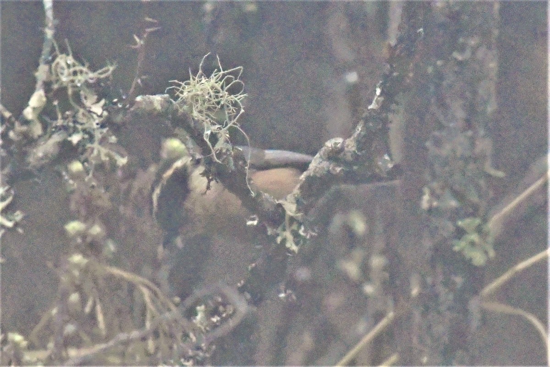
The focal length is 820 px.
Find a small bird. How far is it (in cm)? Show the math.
Position in the image: (212, 215)
Endpoints: (167, 265), (272, 150)
Apparent size = √((272 − 167)² + (265 − 150)²) = 156 px
True size ≈ 7.2 cm
Depth = focal length × true size ÷ apparent size = 820 × 7.2 ÷ 156 = 37.8 cm
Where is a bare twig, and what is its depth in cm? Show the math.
Position in the image: (140, 59)
Endpoints: (129, 104), (148, 17)
Apparent size = √((148 − 129)² + (104 − 17)²) = 89 px
True size ≈ 3.8 cm
Depth = focal length × true size ÷ apparent size = 820 × 3.8 ÷ 89 = 35.0 cm
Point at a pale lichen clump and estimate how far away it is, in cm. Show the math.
Position in the image: (71, 117)
Endpoints: (54, 42), (87, 178)
Apparent size = √((87 − 54)² + (178 − 42)²) = 140 px
True size ≈ 5.8 cm
Depth = focal length × true size ÷ apparent size = 820 × 5.8 ÷ 140 = 34.0 cm
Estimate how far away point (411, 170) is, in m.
0.41
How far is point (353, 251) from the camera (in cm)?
46.7
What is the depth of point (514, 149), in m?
0.46
